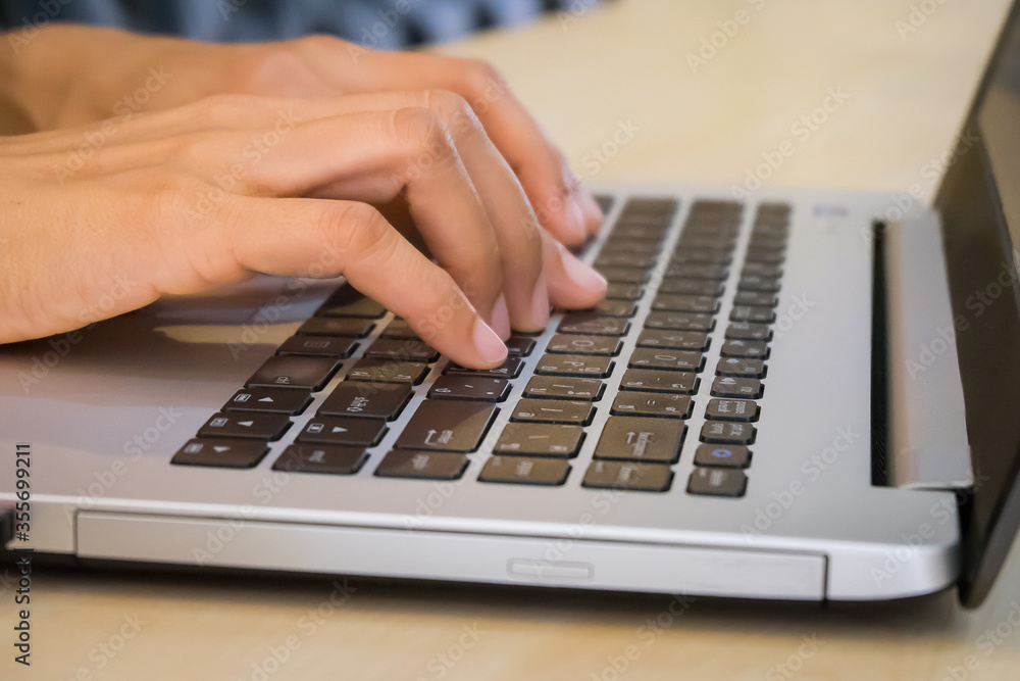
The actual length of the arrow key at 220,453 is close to 1.8 cm.
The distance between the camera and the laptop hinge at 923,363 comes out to 33.5 cm.
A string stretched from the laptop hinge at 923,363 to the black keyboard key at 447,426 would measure 10.8 cm.
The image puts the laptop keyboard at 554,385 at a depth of 32.1 cm.
